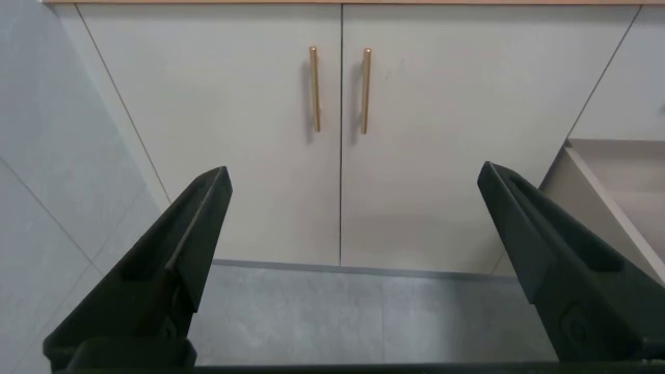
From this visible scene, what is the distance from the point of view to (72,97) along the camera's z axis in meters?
0.553

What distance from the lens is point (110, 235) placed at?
656 millimetres

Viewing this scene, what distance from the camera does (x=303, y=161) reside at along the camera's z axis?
681mm

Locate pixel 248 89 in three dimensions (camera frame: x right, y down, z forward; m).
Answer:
(-0.137, -0.171, 0.578)

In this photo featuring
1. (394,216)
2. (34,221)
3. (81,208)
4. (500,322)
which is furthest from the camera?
(500,322)

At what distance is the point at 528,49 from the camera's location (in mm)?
495

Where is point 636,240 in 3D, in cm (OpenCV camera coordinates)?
(43.6, 7.2, 46.9)

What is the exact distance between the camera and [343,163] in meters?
0.678

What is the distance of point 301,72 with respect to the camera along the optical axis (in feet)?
1.797

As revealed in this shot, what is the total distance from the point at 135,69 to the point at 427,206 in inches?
24.40

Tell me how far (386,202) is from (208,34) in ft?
1.536

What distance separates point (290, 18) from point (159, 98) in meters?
0.285

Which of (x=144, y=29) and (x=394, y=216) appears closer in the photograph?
(x=144, y=29)

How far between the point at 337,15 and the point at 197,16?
20.6 cm

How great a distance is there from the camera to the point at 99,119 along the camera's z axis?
611 millimetres

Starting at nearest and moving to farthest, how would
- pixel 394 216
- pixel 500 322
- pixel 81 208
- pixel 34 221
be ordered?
pixel 34 221 < pixel 81 208 < pixel 394 216 < pixel 500 322

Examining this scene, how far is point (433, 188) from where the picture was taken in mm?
706

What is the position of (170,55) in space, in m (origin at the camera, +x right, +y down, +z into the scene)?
(-0.256, -0.218, 0.545)

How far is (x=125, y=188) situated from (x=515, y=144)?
77.0 cm

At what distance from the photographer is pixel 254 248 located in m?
0.897

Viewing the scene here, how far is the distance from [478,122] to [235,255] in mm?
682

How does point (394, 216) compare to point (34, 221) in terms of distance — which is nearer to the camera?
point (34, 221)
